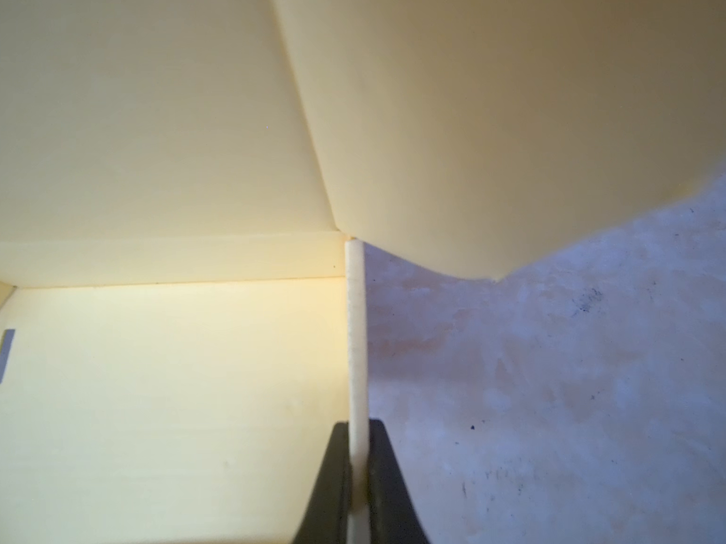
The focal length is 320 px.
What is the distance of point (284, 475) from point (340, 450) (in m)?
0.073

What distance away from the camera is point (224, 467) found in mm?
132

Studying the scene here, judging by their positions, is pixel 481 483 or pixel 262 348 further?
pixel 481 483

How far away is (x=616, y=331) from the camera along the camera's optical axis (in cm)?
22.9

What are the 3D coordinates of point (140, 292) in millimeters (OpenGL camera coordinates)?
(-104, -9, -144)

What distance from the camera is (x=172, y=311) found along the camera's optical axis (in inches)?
5.65

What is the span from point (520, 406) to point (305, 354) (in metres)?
0.159

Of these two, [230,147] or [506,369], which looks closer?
[230,147]

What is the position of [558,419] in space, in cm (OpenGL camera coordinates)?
(12.6, -9.0, -21.2)

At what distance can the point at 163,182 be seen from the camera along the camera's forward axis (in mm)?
65

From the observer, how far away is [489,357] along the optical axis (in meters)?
0.236

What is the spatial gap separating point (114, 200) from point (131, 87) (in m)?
0.038

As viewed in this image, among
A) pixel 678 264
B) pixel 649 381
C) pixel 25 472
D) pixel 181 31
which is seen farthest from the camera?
pixel 678 264

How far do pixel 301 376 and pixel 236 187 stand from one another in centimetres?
9.9

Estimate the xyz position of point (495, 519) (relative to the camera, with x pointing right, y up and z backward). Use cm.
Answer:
(7.8, -13.8, -19.5)

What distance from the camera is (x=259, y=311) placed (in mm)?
149

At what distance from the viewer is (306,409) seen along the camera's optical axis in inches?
5.64

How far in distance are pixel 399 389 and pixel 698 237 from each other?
9.88 inches

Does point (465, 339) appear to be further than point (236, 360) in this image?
Yes

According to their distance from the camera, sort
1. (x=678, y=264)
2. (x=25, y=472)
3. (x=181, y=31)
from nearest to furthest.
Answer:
(x=181, y=31), (x=25, y=472), (x=678, y=264)

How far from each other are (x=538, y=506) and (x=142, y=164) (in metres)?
0.249

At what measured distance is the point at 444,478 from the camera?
209 mm

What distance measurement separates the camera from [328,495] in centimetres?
6.7
